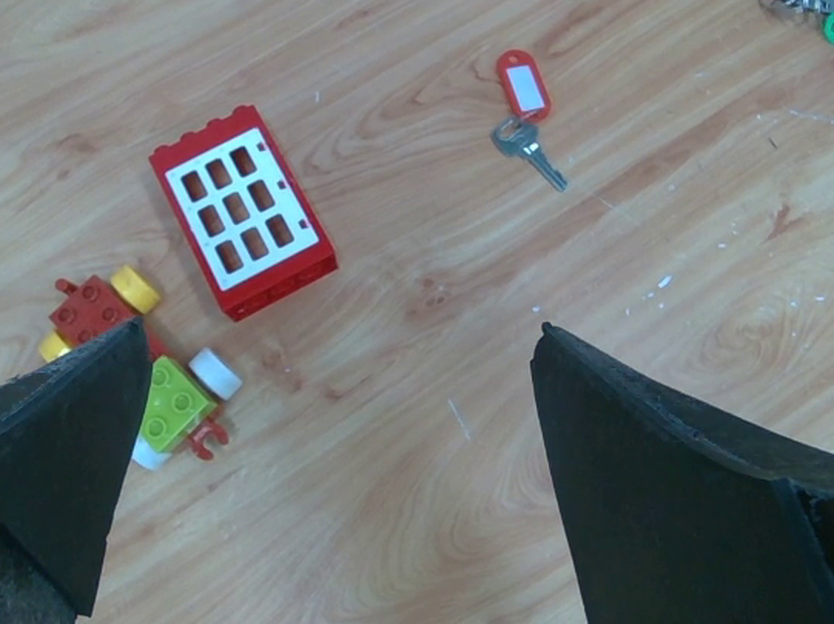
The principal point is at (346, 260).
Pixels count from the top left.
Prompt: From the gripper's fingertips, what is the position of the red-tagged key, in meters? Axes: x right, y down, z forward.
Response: 0.102, -0.129, 0.239

